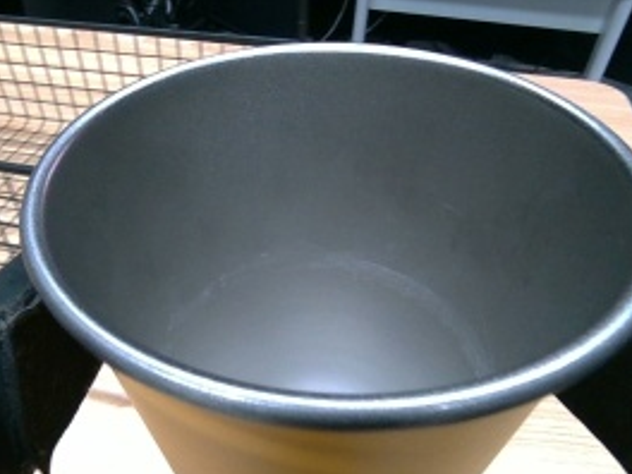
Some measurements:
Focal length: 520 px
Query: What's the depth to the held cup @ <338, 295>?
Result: 4.8 inches
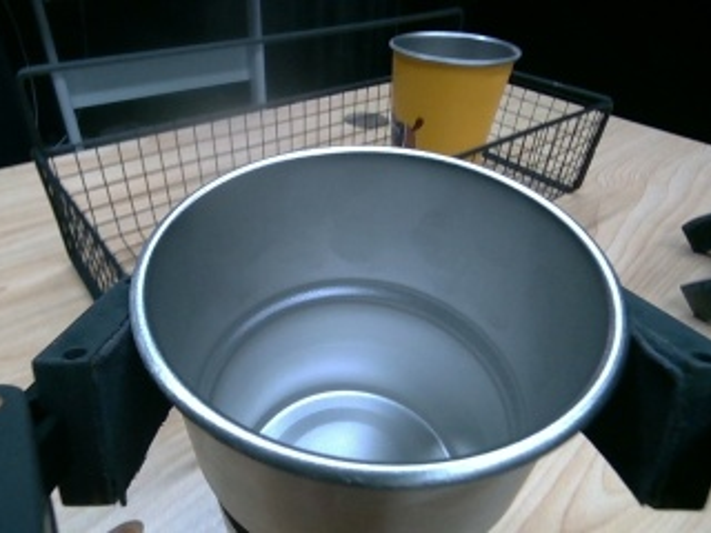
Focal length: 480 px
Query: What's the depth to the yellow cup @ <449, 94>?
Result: 12.1 inches
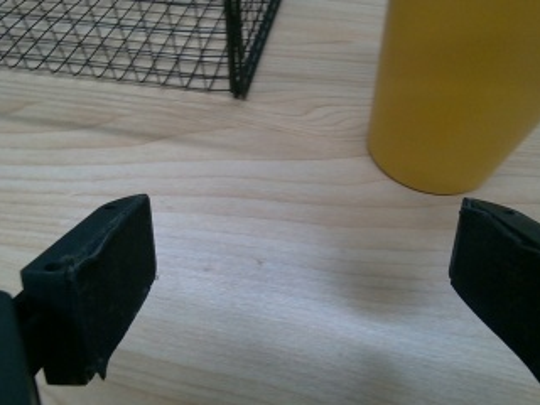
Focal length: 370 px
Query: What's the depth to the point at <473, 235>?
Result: 3.2 inches
